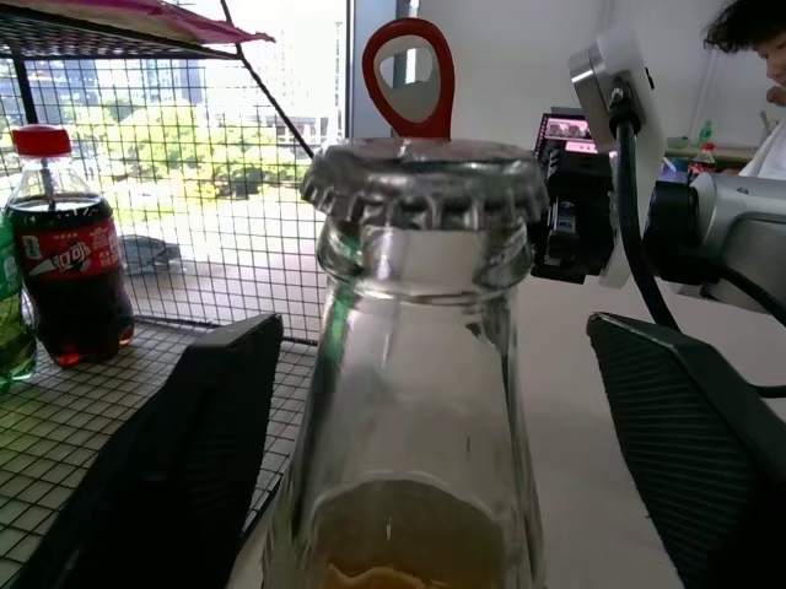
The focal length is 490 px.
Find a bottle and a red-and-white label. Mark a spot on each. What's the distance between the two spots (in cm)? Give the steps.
Bottle: at (62, 221), depth ~ 30.2 cm
Red-and-white label: at (80, 252), depth ~ 31.2 cm
Gap in the image plane ~ 1.9 cm
Depth gap = 31.2 - 30.2 = 1.0 cm
Total distance = sqrt(gap in the image plane**2 + depth gap**2) = sqrt(1.9**2 + 1.0**2) = 2.1 cm
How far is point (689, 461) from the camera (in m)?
0.065
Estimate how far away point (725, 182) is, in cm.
23.1
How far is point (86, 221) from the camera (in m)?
0.312
